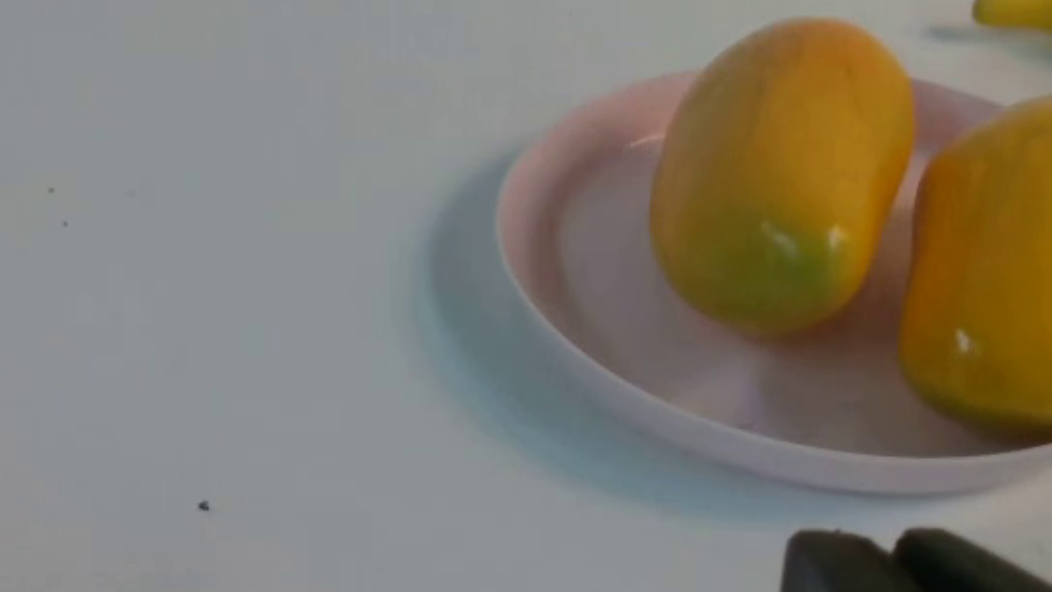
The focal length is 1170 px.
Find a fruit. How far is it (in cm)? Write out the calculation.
Position in the image: (791, 134)
Edge pixels: (668, 130), (889, 212)
Span in pixels = √((889 − 668)² + (212 − 130)²) = 236 px
Physical span ≈ 6.3 cm
Distance from the camera = focal length × physical span ÷ span in pixels = 1170 × 6.3 ÷ 236 = 31.2 cm
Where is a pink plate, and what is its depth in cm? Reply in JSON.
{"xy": [817, 409], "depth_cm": 30.6}
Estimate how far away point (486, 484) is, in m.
0.291
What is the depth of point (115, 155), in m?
0.407
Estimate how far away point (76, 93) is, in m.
0.439
